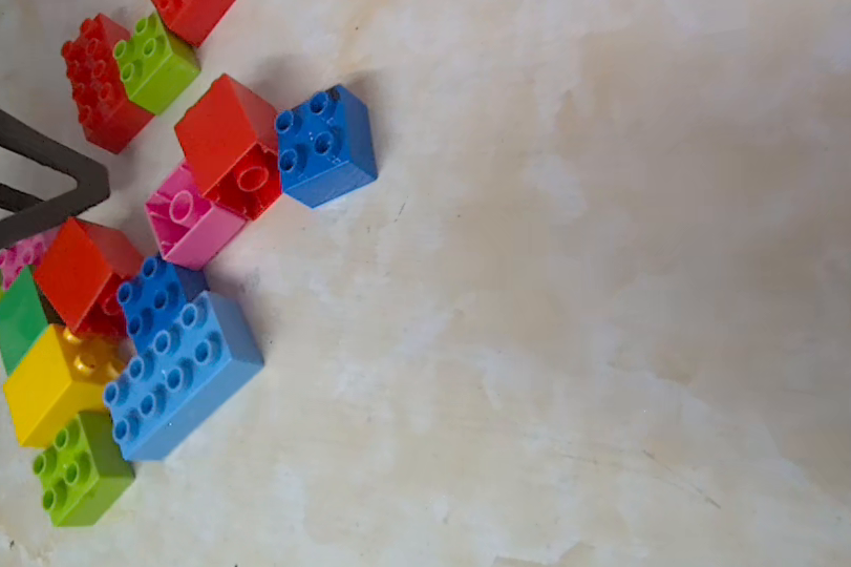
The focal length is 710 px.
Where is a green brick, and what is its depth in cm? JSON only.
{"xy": [81, 467], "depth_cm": 28.5}
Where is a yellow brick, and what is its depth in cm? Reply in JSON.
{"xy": [60, 379], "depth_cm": 29.2}
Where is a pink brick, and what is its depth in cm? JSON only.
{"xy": [193, 226], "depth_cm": 28.6}
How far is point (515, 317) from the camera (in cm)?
22.7
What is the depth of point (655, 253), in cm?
20.9
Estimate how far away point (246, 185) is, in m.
0.284
